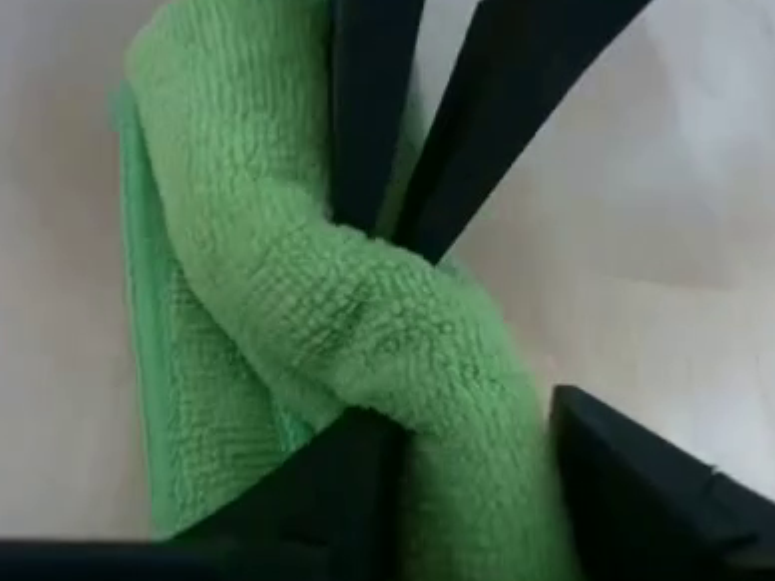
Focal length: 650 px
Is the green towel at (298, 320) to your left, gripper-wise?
Yes.
